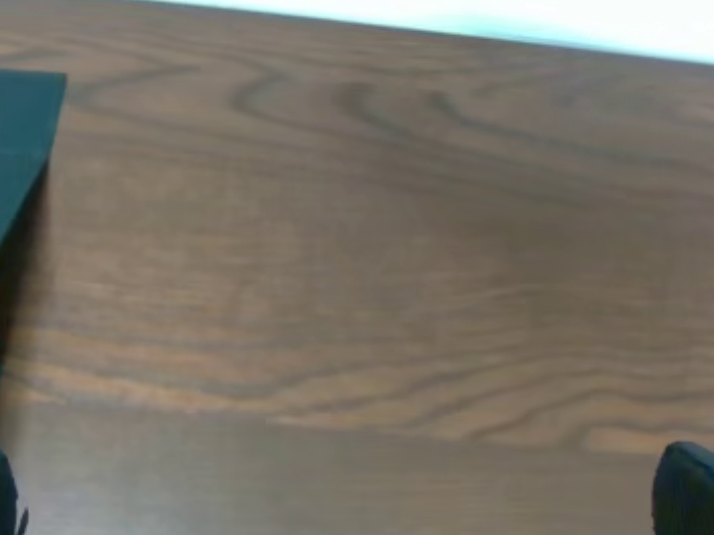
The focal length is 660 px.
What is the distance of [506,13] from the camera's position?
0.580 m

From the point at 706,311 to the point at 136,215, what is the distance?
1.475 ft

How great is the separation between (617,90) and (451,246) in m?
0.221

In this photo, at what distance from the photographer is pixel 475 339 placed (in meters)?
0.497

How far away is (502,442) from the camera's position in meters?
0.474

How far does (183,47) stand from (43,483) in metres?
0.361

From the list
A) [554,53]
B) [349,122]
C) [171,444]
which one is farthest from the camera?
[554,53]

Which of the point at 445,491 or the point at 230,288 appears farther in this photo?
the point at 230,288

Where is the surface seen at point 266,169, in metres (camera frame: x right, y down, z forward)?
(-0.073, -0.079, 0.525)

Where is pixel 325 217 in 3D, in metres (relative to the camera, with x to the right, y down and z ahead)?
(-0.025, -0.039, 0.517)

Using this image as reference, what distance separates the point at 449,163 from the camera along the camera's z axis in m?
0.546

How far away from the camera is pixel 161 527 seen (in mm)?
430

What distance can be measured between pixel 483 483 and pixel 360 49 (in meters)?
0.368

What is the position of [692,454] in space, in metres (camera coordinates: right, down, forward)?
(0.045, 0.025, 0.090)

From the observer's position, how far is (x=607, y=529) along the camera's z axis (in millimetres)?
462

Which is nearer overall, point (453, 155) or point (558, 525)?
point (558, 525)

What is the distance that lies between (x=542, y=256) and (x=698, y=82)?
0.239 metres

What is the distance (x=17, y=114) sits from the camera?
51.4cm

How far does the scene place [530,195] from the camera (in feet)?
1.783

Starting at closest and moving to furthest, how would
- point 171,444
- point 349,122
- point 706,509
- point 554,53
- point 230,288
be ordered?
point 706,509 → point 171,444 → point 230,288 → point 349,122 → point 554,53

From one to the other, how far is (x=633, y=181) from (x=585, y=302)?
12.1 centimetres

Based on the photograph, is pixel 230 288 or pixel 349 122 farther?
pixel 349 122

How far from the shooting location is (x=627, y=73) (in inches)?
23.49
